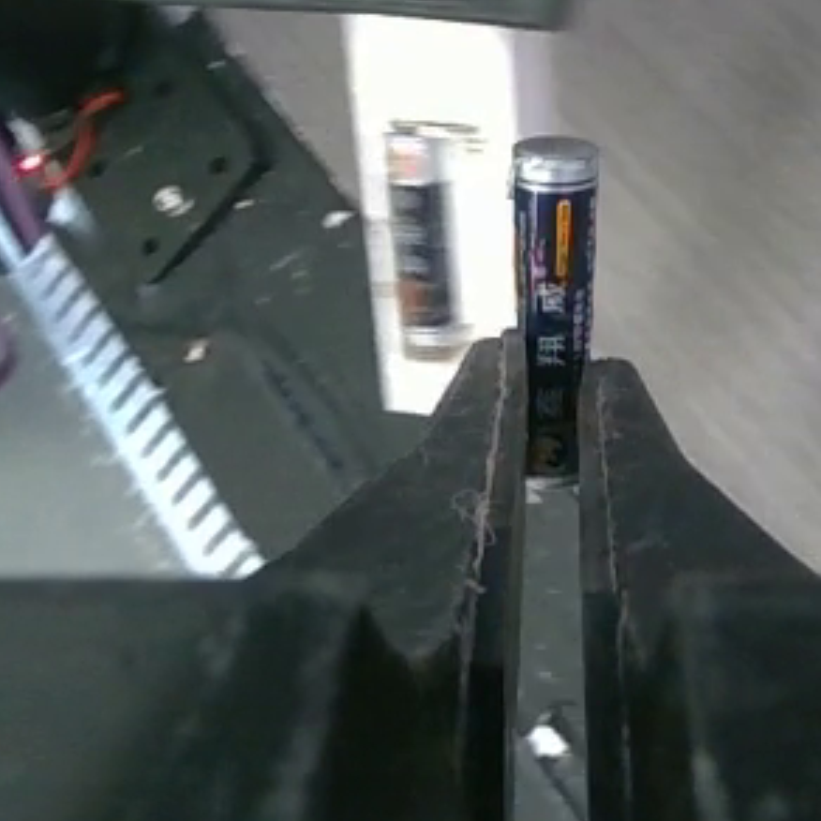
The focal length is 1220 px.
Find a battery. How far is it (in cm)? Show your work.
Pixel: (552, 170)
Edge pixels: (556, 139), (556, 482)
Span in the image = 482 - 139 = 343 px
True span ~ 3.8 cm
Distance from the camera = focal length * true span / span in the image = 1220 * 3.8 / 343 = 13.5 cm
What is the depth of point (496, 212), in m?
0.218
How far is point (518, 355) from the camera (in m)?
0.135
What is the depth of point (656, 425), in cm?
11.5
